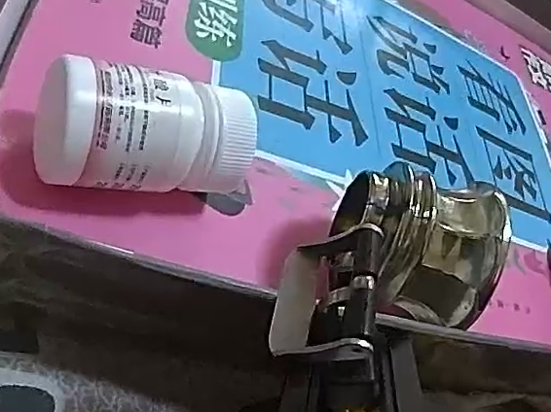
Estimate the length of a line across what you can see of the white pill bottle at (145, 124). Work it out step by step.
Real span ≈ 2.6 cm
Edges: (140, 191), (151, 69)
Span in pixels = √((151 − 140)² + (191 − 69)²) = 122 px
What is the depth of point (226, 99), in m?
0.133
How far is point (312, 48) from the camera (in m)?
0.208
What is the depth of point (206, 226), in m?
0.143
